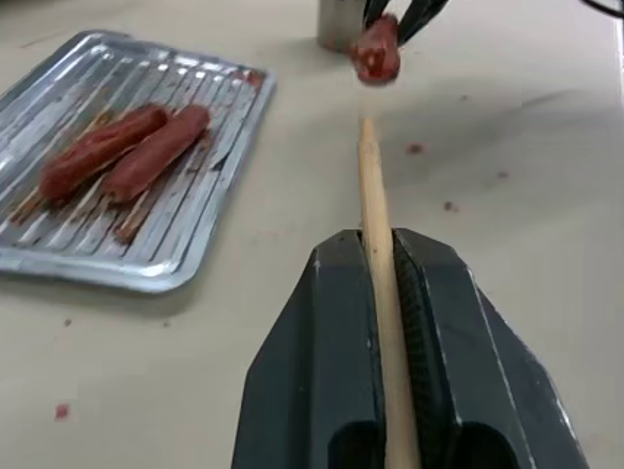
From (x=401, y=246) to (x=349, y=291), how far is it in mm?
18

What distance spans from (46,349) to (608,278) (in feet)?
0.84

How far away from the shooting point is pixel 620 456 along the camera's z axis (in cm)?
21.0

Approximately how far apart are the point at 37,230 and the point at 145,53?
195 mm

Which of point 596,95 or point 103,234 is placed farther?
point 596,95

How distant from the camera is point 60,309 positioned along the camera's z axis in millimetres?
223

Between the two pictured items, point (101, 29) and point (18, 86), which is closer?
point (18, 86)

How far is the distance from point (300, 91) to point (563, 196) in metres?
0.19

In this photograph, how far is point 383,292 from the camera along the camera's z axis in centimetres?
8.3

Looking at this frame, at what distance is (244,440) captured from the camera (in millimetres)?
61

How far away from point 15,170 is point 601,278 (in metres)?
0.29

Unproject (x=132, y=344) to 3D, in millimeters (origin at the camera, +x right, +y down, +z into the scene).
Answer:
(-66, 40, 215)

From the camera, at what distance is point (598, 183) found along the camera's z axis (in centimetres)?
35.4

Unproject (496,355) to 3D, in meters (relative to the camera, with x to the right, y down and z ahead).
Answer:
(0.021, 0.014, 0.066)

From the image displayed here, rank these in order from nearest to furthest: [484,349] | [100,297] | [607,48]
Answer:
[484,349] < [100,297] < [607,48]

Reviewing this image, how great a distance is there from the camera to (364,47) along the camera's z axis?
0.31m

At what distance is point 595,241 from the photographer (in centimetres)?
30.6

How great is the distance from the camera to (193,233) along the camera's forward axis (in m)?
0.26

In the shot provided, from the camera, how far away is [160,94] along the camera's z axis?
36.0cm

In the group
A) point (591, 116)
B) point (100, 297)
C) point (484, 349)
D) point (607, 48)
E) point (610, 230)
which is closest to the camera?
point (484, 349)

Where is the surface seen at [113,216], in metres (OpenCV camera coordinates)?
(-0.090, -0.008, 0.262)

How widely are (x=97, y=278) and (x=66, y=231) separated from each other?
1.50 inches

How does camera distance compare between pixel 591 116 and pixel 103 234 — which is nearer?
pixel 103 234
